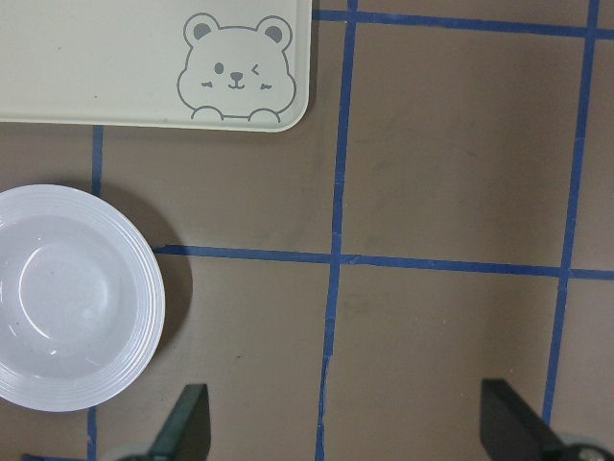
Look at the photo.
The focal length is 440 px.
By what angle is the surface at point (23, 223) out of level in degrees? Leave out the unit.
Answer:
25
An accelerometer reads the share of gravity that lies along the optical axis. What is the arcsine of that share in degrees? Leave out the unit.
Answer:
84
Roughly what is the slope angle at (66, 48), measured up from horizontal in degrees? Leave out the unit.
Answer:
0
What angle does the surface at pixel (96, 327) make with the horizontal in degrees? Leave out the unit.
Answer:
10
